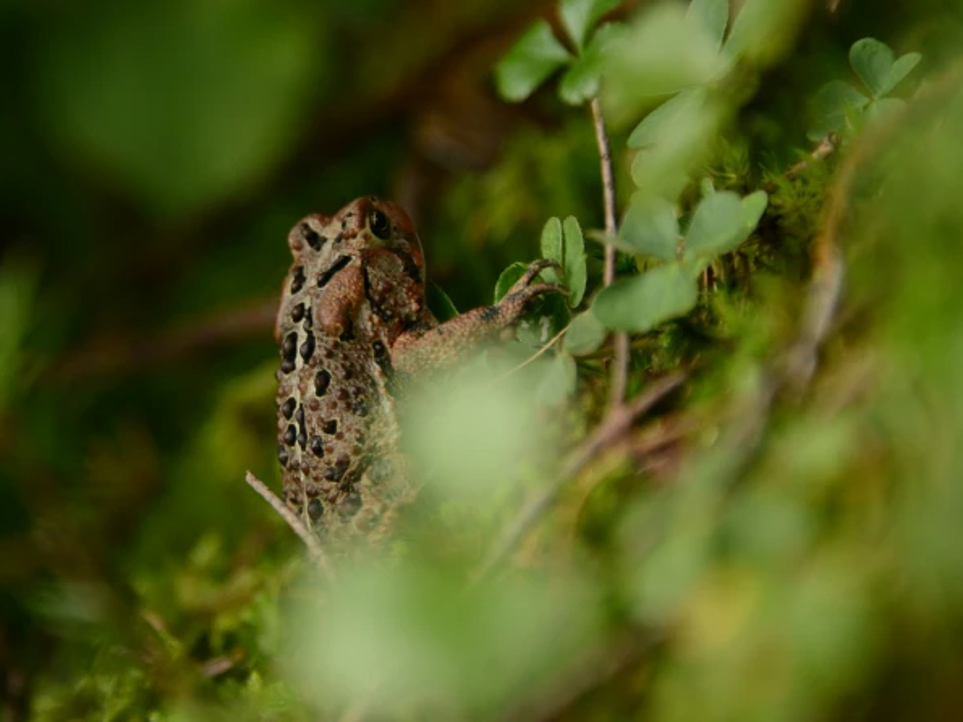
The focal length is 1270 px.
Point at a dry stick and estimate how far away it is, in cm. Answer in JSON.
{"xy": [610, 250], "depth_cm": 23.0}
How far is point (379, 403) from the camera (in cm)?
30.5
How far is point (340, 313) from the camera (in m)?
0.319
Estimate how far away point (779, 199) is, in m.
0.245
